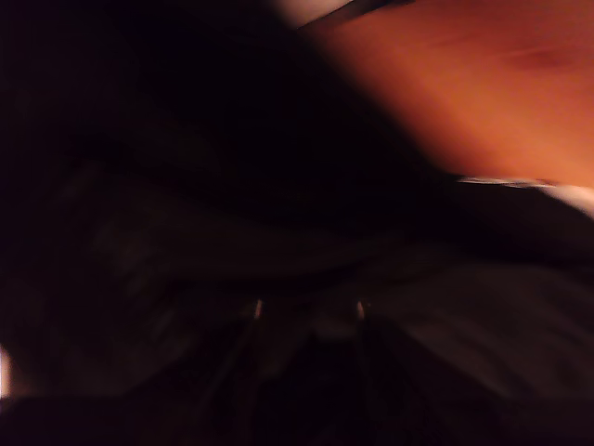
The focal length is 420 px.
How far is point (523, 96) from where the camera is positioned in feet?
1.417

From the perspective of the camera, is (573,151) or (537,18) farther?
(537,18)

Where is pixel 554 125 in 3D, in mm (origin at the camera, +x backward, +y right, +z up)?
(-401, 238, 92)

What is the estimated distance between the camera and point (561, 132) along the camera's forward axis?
395 millimetres

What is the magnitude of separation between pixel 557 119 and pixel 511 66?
0.300ft

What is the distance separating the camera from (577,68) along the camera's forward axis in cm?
43.6

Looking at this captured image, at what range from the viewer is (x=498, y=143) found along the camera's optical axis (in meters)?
0.405

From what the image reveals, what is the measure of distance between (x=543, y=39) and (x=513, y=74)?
6.7 centimetres

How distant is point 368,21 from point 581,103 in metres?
0.292

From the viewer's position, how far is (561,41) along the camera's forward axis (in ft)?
1.524

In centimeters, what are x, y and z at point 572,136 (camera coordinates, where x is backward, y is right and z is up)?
(-39.0, 24.8, 8.0)

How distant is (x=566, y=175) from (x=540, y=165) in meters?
0.022

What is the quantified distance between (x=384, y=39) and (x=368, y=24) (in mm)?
46

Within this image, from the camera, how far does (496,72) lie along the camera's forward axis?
18.17 inches

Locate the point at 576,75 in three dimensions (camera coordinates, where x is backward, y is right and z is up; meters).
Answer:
(-0.431, 0.279, 0.150)

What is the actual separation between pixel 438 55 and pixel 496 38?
66mm

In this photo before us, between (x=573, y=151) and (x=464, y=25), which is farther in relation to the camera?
(x=464, y=25)

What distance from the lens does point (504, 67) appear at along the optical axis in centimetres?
46.2

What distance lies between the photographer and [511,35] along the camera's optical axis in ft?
1.605

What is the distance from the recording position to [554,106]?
1.359ft
